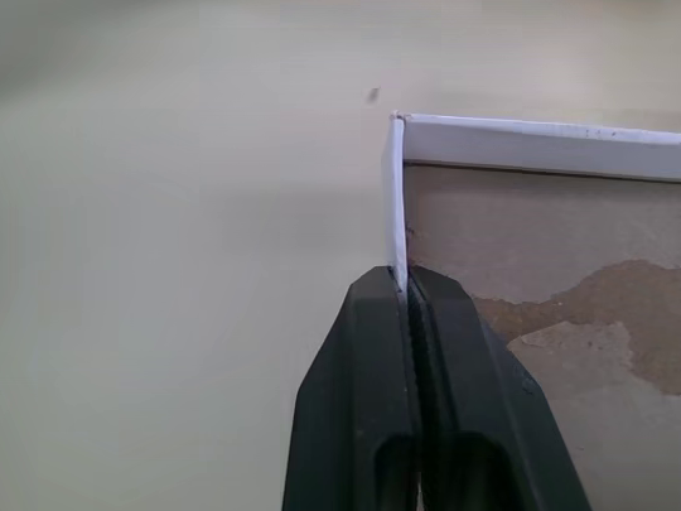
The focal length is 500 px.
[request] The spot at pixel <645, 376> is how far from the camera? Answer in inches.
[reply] 4.2
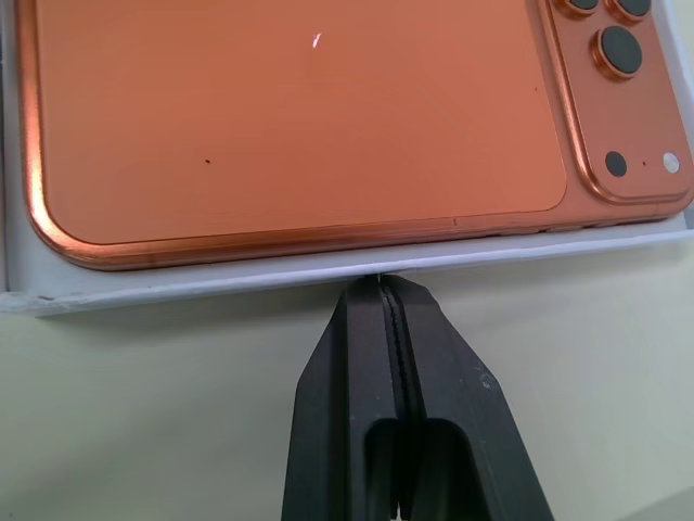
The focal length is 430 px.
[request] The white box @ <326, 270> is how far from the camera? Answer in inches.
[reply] 3.4
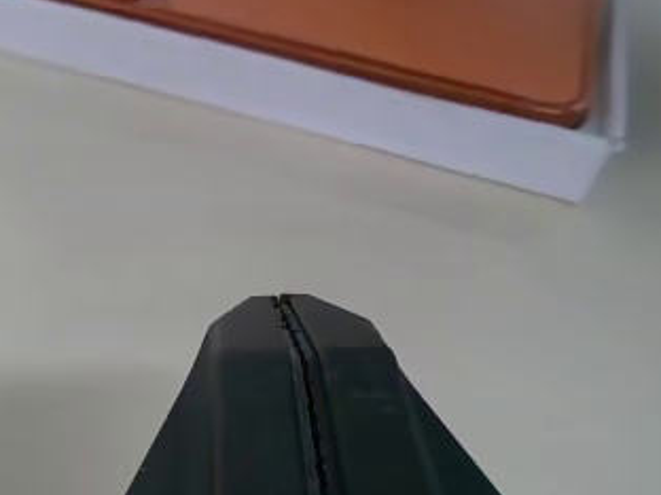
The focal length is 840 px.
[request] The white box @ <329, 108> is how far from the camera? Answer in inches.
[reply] 8.6
